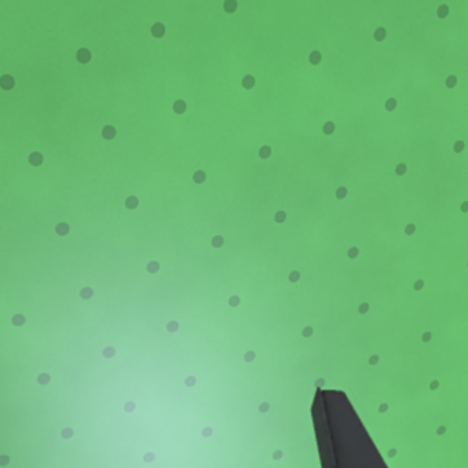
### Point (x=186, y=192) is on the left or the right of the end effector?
Right.

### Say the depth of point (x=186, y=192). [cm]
26.2 cm.

